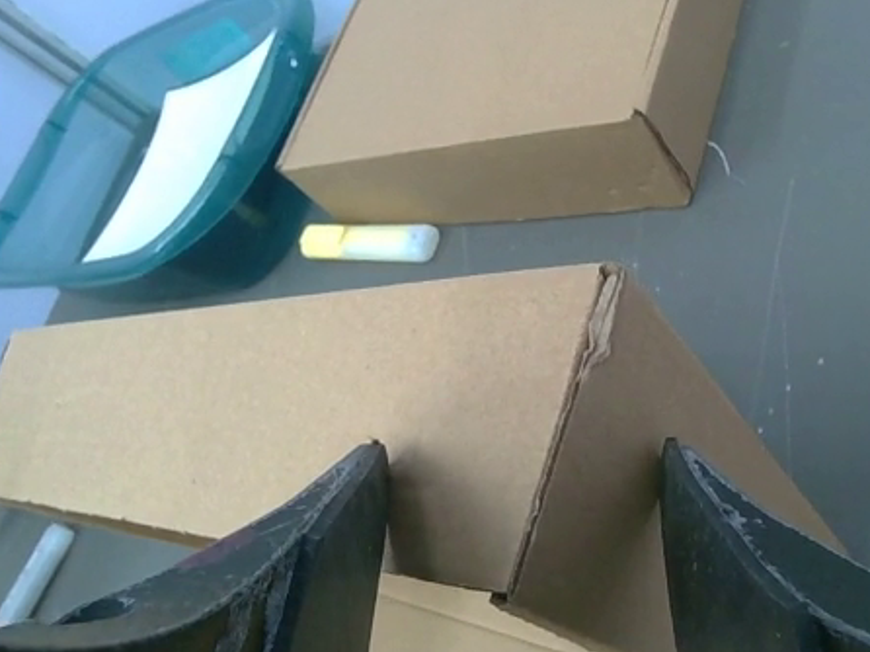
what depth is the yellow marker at 19.6 inches.
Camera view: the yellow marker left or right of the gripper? Left.
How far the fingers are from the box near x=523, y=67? 11.3 inches.
